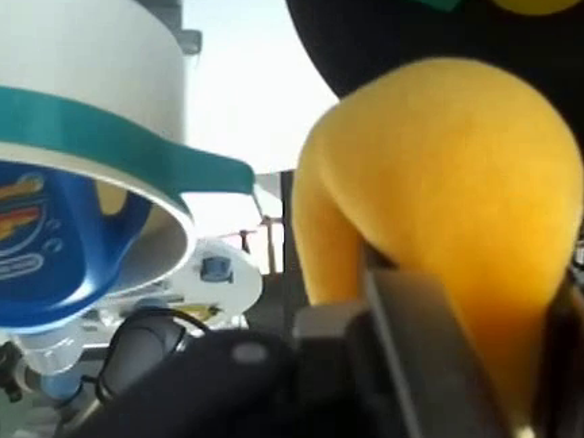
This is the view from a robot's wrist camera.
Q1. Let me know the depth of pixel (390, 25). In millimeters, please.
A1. 282

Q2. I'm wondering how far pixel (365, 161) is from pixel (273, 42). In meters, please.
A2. 0.210

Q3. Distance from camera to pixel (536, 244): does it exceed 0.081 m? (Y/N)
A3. Y

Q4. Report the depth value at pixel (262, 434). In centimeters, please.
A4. 11.7

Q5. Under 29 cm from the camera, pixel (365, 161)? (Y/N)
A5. Y

